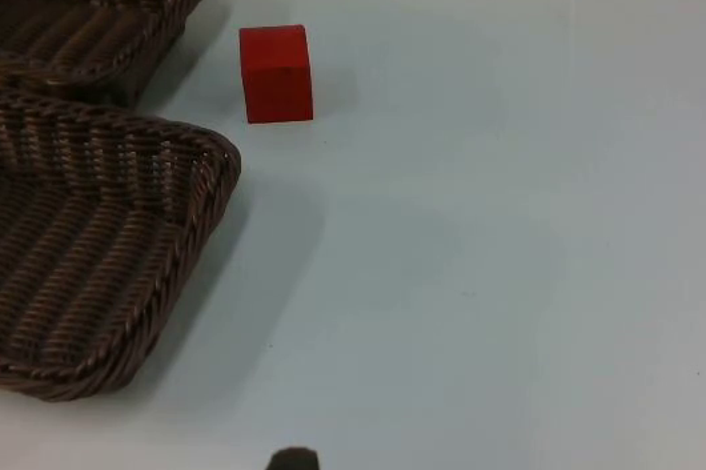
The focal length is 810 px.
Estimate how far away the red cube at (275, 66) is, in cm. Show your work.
Actual size ≈ 6.7 cm
Endpoints: (273, 26), (279, 122)
Apparent size = √((279 − 273)² + (122 − 26)²) = 96 px
Distance from the camera = focal length × actual size ÷ apparent size = 810 × 6.7 ÷ 96 = 56.5 cm
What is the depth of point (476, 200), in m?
0.545
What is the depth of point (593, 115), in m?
0.602
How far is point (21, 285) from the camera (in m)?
0.482
